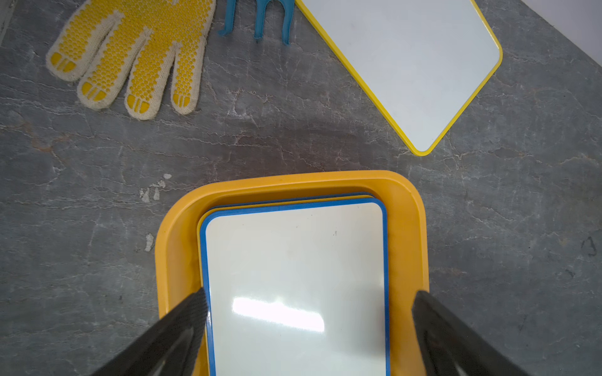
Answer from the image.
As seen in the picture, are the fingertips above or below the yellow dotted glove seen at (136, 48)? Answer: below
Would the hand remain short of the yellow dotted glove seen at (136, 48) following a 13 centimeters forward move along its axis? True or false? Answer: true
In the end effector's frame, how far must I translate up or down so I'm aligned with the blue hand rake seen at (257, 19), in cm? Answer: 13.7 up
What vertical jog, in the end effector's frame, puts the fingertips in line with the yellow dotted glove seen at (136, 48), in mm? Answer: 107 up
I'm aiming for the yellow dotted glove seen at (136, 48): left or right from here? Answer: left
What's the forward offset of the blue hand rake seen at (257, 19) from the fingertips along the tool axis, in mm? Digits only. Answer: 228
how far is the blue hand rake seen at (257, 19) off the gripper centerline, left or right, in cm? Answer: 5.1 left
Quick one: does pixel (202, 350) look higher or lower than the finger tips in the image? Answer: lower
